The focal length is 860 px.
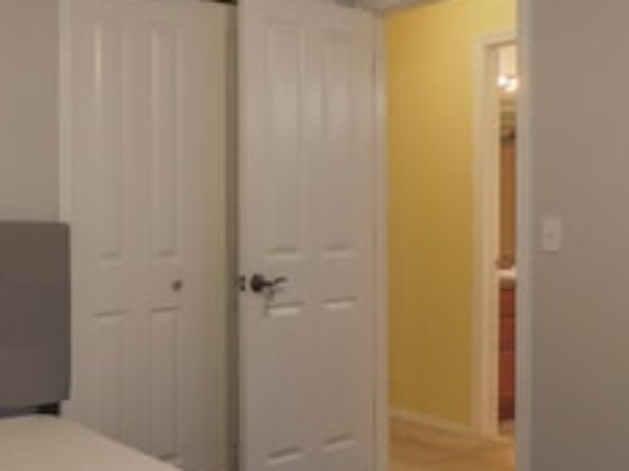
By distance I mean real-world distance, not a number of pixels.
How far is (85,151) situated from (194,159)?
19.2 inches

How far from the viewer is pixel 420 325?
16.9 feet

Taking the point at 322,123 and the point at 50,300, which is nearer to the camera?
the point at 50,300

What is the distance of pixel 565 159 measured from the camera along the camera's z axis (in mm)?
3212

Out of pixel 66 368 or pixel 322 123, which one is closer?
pixel 66 368

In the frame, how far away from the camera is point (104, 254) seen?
10.3 ft

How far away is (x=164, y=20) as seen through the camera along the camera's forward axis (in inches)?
130

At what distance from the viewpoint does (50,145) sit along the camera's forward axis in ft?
9.69

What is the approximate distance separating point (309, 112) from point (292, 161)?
0.23 meters

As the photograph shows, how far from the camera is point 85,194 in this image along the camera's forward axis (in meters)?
3.08

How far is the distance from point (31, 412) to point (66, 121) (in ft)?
3.42

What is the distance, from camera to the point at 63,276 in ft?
9.40

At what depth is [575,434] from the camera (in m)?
3.20

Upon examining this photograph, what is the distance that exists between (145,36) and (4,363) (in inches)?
53.5

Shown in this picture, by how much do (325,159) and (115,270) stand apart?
104 cm

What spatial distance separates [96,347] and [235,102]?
115cm

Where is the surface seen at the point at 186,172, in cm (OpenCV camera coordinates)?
(-52, -25, 338)

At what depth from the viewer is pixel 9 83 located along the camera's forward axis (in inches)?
112

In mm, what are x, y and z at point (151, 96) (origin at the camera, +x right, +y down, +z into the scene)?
(-643, -540, 3272)

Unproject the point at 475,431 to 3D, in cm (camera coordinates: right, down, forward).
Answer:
(83, 107, 493)
